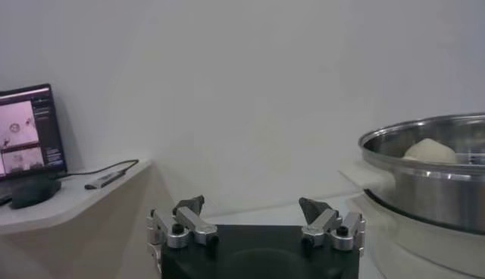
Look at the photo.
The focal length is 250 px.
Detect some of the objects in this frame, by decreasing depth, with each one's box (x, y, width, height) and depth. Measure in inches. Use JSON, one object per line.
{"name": "laptop", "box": [0, 84, 67, 121], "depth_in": 27.1}
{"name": "grey USB adapter", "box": [85, 170, 41, 20], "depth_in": 20.0}
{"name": "black computer mouse", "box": [10, 178, 51, 31], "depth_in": 18.5}
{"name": "white steamed bun", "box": [404, 139, 53, 25], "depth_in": 15.9}
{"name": "stainless steel steamer pot", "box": [358, 114, 127, 120], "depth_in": 10.1}

